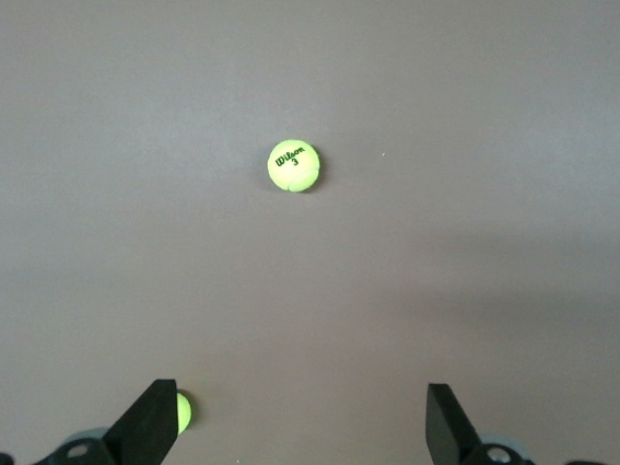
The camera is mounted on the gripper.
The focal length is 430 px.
Out of the ball near x=295, y=165 and the spot at pixel x=144, y=345, the one further from the camera is the spot at pixel x=144, y=345.
The spot at pixel x=600, y=200 and the ball near x=295, y=165 sit about 16.7 inches from each other.
The camera's distance to the spot at pixel x=144, y=102 comes out to 24.6 inches.
Comparing how far the spot at pixel x=145, y=444 and the spot at pixel x=363, y=455 are from the camera, the farther is the spot at pixel x=363, y=455.
The spot at pixel x=483, y=42 is at a depth of 22.1 inches.
